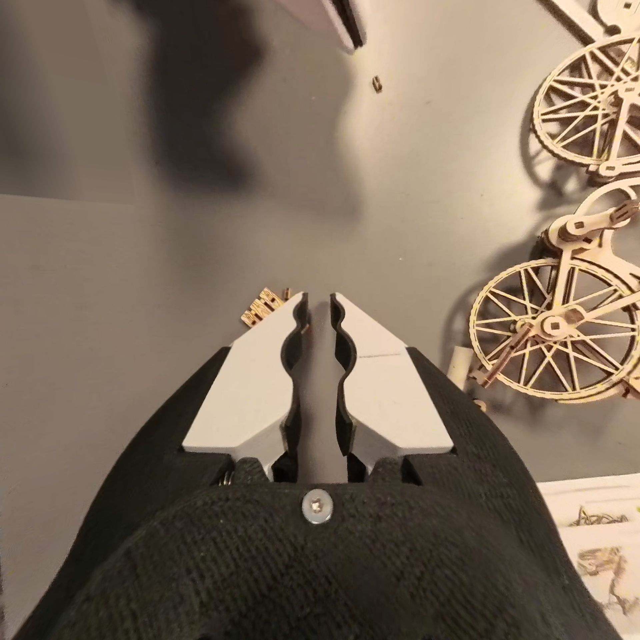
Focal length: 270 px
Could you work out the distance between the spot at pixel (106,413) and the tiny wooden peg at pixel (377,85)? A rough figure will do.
10 in
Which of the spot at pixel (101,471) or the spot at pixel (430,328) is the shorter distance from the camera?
the spot at pixel (430,328)
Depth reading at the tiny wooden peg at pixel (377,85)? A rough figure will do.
6 in
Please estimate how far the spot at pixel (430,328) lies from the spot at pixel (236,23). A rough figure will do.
8 in
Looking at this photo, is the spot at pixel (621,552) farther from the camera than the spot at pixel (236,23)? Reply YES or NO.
NO
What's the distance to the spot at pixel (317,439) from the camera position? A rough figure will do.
6 in
